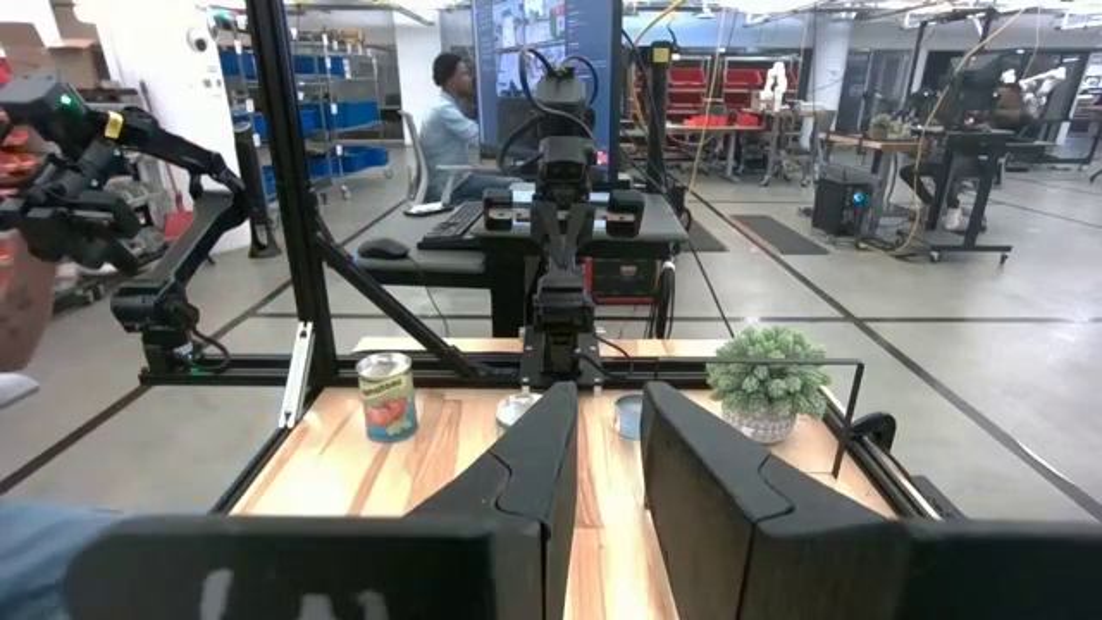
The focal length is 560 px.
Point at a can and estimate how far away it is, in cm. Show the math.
Position in the image: (384, 369)
Endpoints: (382, 353), (392, 442)
Apparent size = sqrt((392 - 382)**2 + (442 - 353)**2) = 90 px
True size ~ 11.8 cm
Depth = focal length * true size / apparent size = 560 * 11.8 / 90 = 73.4 cm
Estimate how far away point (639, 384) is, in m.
0.861
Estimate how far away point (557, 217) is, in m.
0.645
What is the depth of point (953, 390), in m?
2.534
